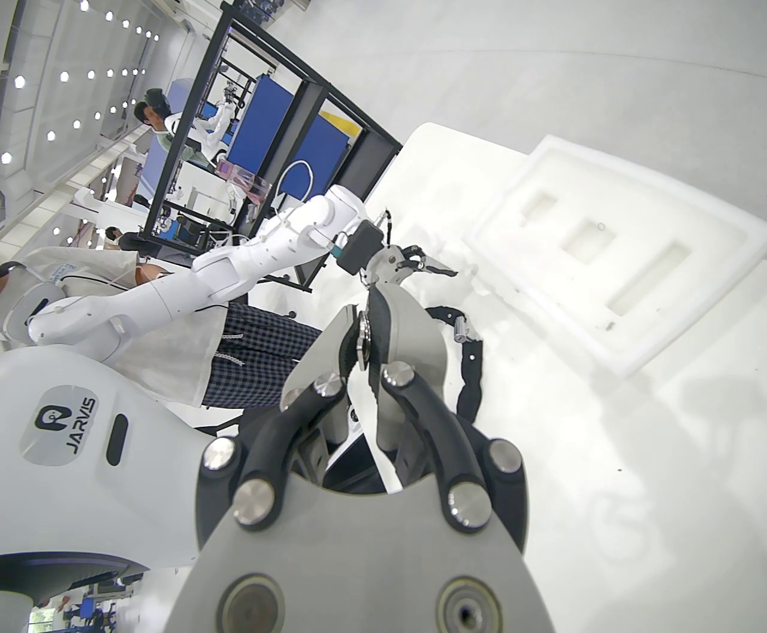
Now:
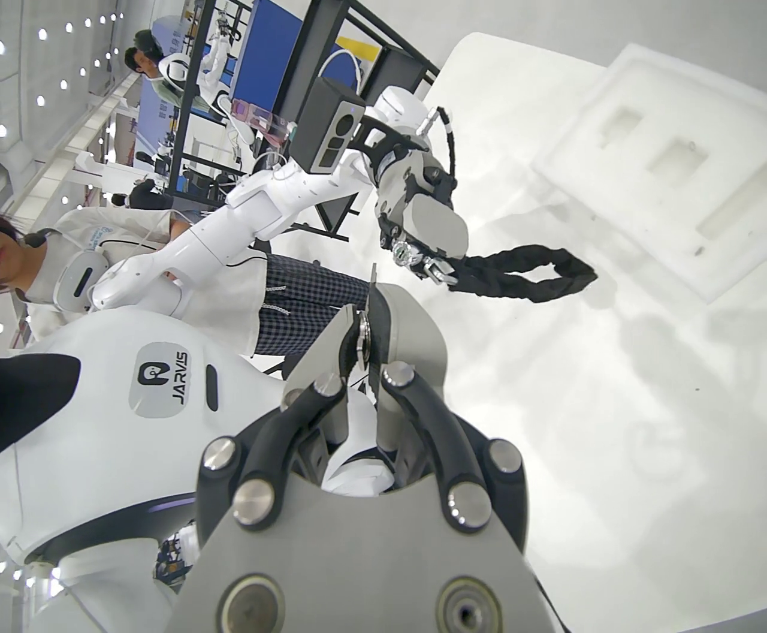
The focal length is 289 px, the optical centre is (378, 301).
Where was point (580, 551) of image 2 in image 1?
out of view
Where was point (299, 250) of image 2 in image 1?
[278, 300]
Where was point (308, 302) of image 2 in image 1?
[266, 353]
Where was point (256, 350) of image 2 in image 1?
[204, 400]
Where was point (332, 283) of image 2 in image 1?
[293, 334]
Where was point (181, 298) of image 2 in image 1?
[120, 345]
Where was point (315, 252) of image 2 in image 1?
[292, 302]
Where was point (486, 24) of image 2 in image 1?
[459, 113]
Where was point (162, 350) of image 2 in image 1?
[69, 394]
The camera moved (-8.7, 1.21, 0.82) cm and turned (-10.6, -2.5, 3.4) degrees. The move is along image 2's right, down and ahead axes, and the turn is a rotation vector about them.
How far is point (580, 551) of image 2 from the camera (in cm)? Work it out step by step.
Match in image 1: out of view, so can't triangulate
Estimated depth ≈ 37.5 cm
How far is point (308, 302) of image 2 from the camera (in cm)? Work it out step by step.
Match in image 1: (266, 353)
Lens distortion: small
With the camera's turn undone = (266, 353) rotated by (10.6, 2.5, -3.4) degrees = (284, 305)
Disparity in x = 284 - 308 = -24 px
Pixels from centre = 284 - 378 = -94 px
Depth = (focal length · move right - pixels from centre · move ahead) / disparity = (289 · (-8.7) - (-94) · 0.82) / (-24) = (-2514.3 - (-77.08)) / (-24) = -2437.22 / (-24) = 101.6 cm
